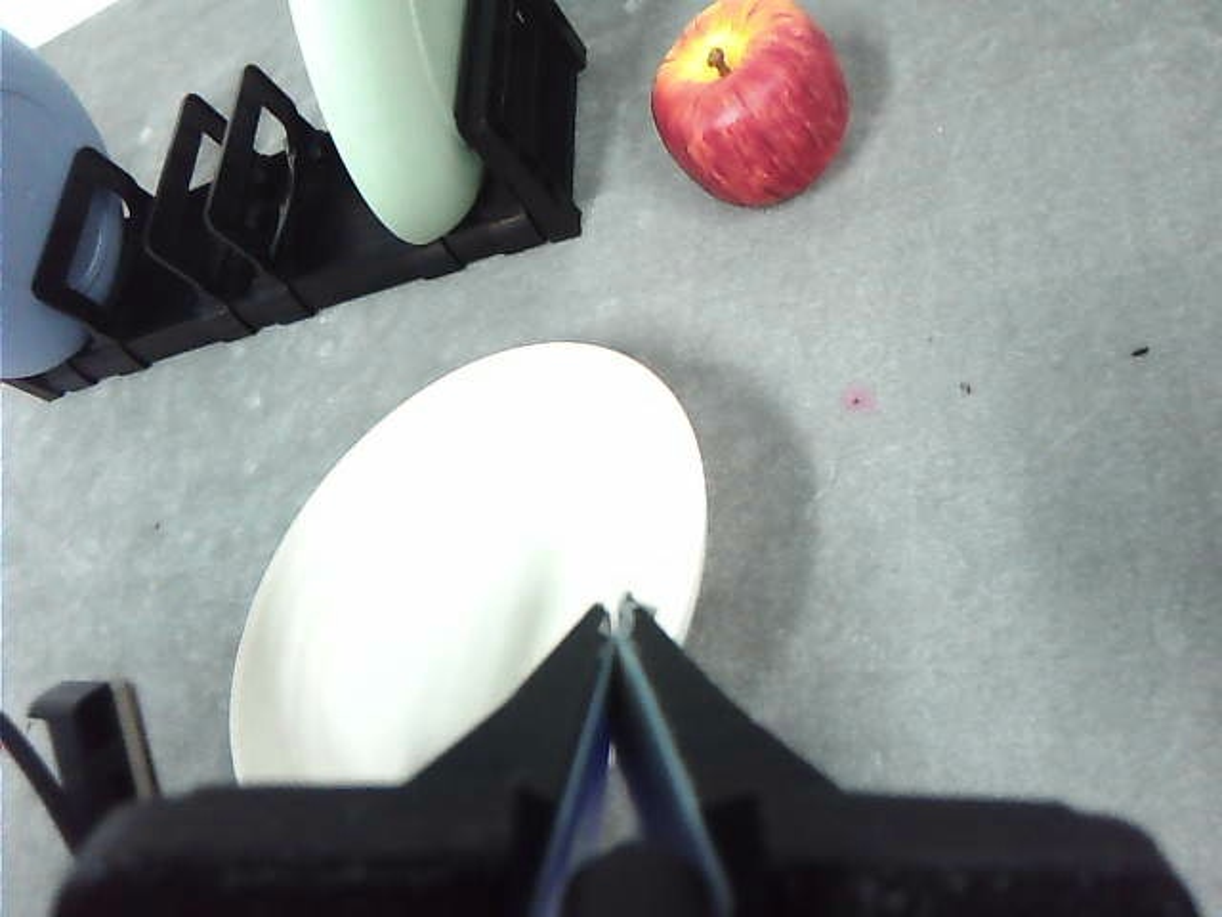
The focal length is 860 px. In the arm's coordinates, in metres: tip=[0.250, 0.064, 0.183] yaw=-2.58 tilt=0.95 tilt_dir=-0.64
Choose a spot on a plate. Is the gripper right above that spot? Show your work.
Plate: pixel (480, 554)
Spot straight below the gripper: (865, 775)
Offset right in the picture ≈ -0.149 m
Offset up in the picture ≈ 0.095 m
Picture right, in the arm's axes = (cos(yaw), sin(yaw)) = (cos(-2.58), sin(-2.58)) = (-0.846, -0.533)
Picture up, in the arm's axes = (-sin(yaw), cos(yaw)) = (0.533, -0.846)
Move = offset right × picture right + offset up × picture up = -0.149 × (-0.846, -0.533) + 0.095 × (0.533, -0.846) = (0.177, -0.001) m
Target = tip + move = (0.250, 0.064) + (0.177, -0.001) = (0.427, 0.063) m
Distance to move = √(0.177² + (-0.001)²) = 0.177 m
Lined up (within 0.02 m)? 0.177 ≥ 0.02, so no
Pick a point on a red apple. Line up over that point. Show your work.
Red apple: pixel (749, 100)
Spot straight below the gripper: (865, 775)
Offset right in the picture ≈ 0.002 m
Offset up in the picture ≈ 0.221 m
Picture right, in the arm's axes = (cos(yaw), sin(yaw)) = (cos(-2.58), sin(-2.58)) = (-0.846, -0.533)
Picture up, in the arm's axes = (-sin(yaw), cos(yaw)) = (0.533, -0.846)
Move = offset right × picture right + offset up × picture up = 0.002 × (-0.846, -0.533) + 0.221 × (0.533, -0.846) = (0.116, -0.188) m
Target = tip + move = (0.250, 0.064) + (0.116, -0.188) = (0.366, -0.124) m
Distance to move = √(0.116² + (-0.188)²) = 0.221 m
Lined up before moving (within 0.02 m)? 0.221 ≥ 0.02, so no
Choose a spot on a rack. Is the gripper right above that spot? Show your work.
Rack: pixel (289, 230)
Spot straight below the gripper: (865, 775)
Offset right in the picture ≈ -0.272 m
Offset up in the picture ≈ 0.294 m
Picture right, in the arm's axes = (cos(yaw), sin(yaw)) = (cos(-2.58), sin(-2.58)) = (-0.846, -0.533)
Picture up, in the arm's axes = (-sin(yaw), cos(yaw)) = (0.533, -0.846)
Move = offset right × picture right + offset up × picture up = -0.272 × (-0.846, -0.533) + 0.294 × (0.533, -0.846) = (0.387, -0.104) m
Target = tip + move = (0.250, 0.064) + (0.387, -0.104) = (0.637, -0.040) m
Distance to move = √(0.387² + (-0.104)²) = 0.401 m
Lined up (within 0.02 m)? 0.401 ≥ 0.02, so no
